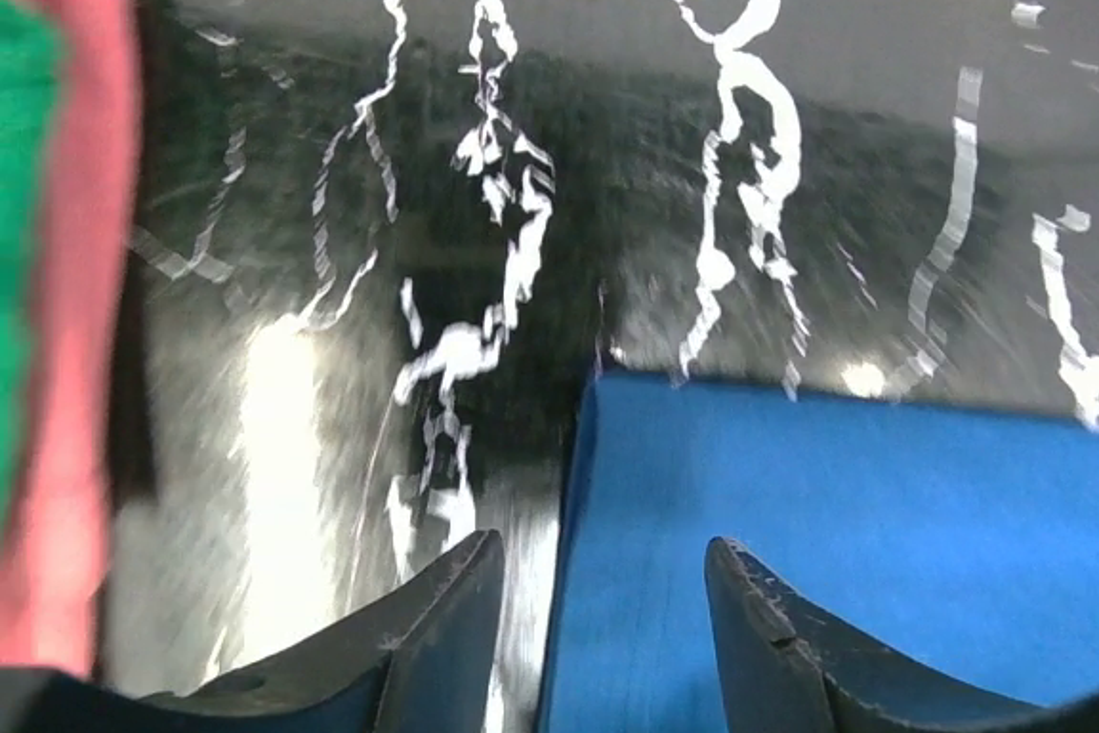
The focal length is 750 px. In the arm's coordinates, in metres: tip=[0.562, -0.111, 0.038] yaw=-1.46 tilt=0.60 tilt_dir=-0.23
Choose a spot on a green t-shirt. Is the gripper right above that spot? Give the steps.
Green t-shirt: pixel (20, 214)
Spot straight below the gripper: (590, 523)
Gap right in the picture ≈ -0.087 m
Gap up in the picture ≈ 0.064 m
Picture right, in the arm's axes = (cos(yaw), sin(yaw)) = (cos(-1.46), sin(-1.46)) = (0.111, -0.994)
Picture up, in the arm's axes = (-sin(yaw), cos(yaw)) = (0.994, 0.111)
Move = gap right * picture right + gap up * picture up = -0.087 * (0.111, -0.994) + 0.064 * (0.994, 0.111) = (0.054, 0.094) m
New position = tip + move = (0.562, -0.111) + (0.054, 0.094) = (0.616, -0.017) m
Distance to move = sqrt(0.054^2 + 0.094^2) = 0.108 m
Lined up (within 0.02 m)? 0.108 >= 0.02, so no
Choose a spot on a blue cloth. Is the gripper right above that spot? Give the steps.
Blue cloth: pixel (1036, 558)
Spot straight below the gripper: (590, 523)
Gap right in the picture ≈ 0.119 m
Gap up in the picture ≈ -0.019 m
Picture right, in the arm's axes = (cos(yaw), sin(yaw)) = (cos(-1.46), sin(-1.46)) = (0.111, -0.994)
Picture up, in the arm's axes = (-sin(yaw), cos(yaw)) = (0.994, 0.111)
Move = gap right * picture right + gap up * picture up = 0.119 * (0.111, -0.994) + (-0.019) * (0.994, 0.111) = (-0.006, -0.120) m
New position = tip + move = (0.562, -0.111) + (-0.006, -0.120) = (0.556, -0.231) m
Distance to move = sqrt((-0.006)^2 + (-0.120)^2) = 0.120 m
Lined up (within 0.02 m)? 0.120 >= 0.02, so no
